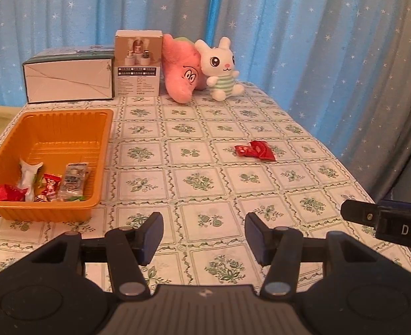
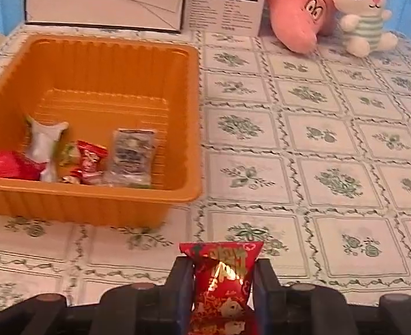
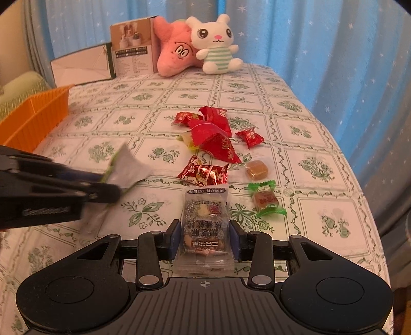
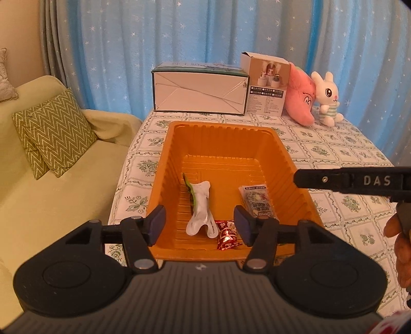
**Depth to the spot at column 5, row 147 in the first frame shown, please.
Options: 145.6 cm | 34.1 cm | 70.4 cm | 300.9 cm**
34.1 cm

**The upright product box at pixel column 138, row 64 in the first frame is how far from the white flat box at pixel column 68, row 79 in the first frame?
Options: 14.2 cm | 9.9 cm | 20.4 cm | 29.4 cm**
20.4 cm

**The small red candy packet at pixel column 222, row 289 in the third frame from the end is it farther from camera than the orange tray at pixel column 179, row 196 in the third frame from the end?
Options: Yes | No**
No

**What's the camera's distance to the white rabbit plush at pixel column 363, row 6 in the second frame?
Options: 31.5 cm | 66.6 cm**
66.6 cm

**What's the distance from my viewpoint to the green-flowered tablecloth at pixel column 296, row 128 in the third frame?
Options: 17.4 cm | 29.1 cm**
29.1 cm

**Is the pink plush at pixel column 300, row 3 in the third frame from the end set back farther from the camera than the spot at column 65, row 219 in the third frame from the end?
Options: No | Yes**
Yes

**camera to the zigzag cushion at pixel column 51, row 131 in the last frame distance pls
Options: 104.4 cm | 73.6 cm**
73.6 cm

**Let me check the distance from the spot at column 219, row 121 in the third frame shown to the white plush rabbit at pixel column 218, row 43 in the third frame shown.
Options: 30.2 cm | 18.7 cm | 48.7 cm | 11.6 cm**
30.2 cm

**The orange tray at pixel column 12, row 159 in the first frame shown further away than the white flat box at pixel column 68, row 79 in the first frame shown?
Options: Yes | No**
No

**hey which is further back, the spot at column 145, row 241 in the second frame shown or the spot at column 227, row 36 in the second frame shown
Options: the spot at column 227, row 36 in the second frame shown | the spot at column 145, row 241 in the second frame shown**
the spot at column 227, row 36 in the second frame shown

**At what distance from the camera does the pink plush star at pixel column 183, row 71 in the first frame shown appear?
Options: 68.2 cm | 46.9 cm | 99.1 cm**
68.2 cm

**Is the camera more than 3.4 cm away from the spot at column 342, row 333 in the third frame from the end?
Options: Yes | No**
Yes

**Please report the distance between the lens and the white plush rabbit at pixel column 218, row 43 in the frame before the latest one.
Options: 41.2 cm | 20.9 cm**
41.2 cm

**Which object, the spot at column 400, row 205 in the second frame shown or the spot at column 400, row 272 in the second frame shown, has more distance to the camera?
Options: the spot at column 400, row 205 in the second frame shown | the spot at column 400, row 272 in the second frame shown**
the spot at column 400, row 205 in the second frame shown

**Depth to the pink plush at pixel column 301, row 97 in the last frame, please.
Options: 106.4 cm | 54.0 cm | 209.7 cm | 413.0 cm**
54.0 cm

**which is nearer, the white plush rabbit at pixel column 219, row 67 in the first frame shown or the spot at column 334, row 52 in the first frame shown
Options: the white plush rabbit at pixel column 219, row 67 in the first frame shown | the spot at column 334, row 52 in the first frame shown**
the white plush rabbit at pixel column 219, row 67 in the first frame shown

